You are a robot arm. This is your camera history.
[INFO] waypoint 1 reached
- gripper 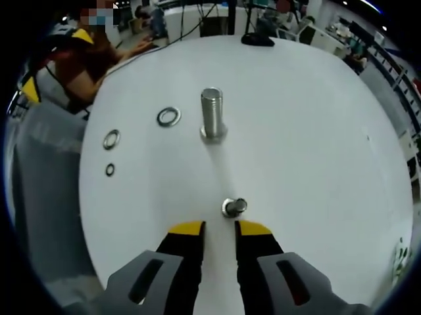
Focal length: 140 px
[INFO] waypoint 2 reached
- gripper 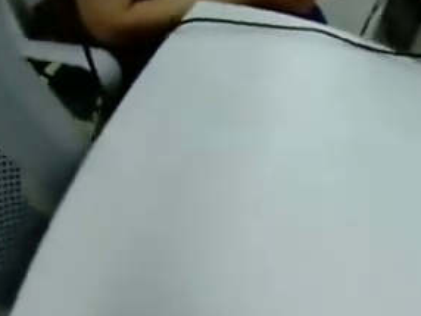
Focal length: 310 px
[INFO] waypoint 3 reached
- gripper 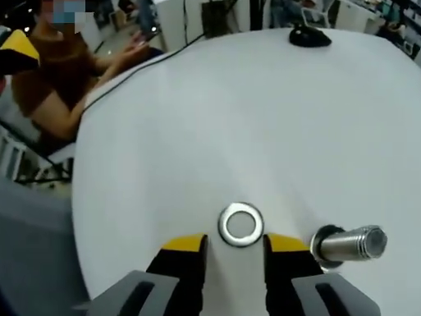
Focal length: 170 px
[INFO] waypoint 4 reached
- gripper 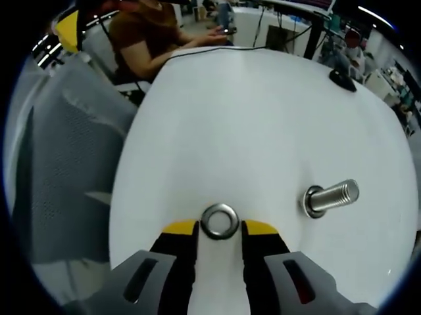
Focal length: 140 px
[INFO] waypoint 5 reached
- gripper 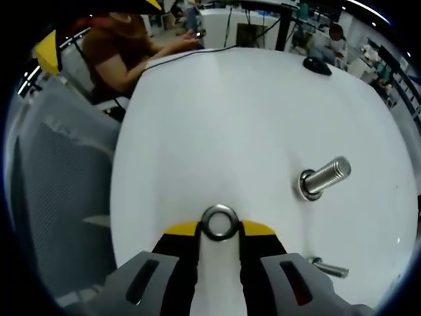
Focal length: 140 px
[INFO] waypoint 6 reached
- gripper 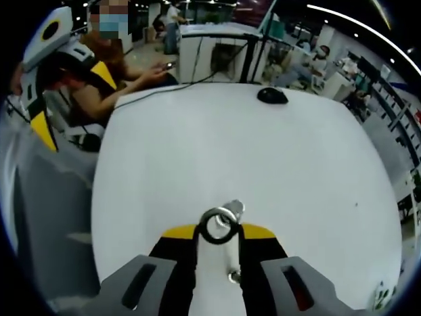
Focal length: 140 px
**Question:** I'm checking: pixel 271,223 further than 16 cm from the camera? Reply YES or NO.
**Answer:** YES.

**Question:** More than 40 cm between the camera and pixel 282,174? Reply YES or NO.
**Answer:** NO.

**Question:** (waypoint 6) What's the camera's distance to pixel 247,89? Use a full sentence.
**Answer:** Relative to the camera, pixel 247,89 sits at a depth of 41.9 cm.

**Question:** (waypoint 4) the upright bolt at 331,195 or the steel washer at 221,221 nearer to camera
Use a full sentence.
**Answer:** Of the steel washer at 221,221 and the upright bolt at 331,195, the one nearer the lens is the upright bolt.

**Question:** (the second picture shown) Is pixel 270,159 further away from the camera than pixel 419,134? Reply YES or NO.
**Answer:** NO.

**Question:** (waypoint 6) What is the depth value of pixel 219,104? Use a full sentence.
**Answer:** Measured from the camera, pixel 219,104 is 35.5 cm away.

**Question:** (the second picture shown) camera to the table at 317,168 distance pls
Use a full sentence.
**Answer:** The picture puts the table at 317,168 at a depth of 18.1 cm.

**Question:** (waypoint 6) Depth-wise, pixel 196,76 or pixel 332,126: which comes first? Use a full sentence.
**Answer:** Of the two, pixel 196,76 and pixel 332,126, the one nearest the camera is pixel 332,126.

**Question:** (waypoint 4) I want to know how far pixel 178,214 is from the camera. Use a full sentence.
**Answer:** From the lens, pixel 178,214 is about 13.0 cm away.

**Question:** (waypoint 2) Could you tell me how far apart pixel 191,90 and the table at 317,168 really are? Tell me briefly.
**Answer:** Straight-line distance, pixel 191,90 to the table at 317,168: 10.1 cm.

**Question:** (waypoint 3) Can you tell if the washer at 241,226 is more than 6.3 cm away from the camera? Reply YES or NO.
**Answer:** YES.

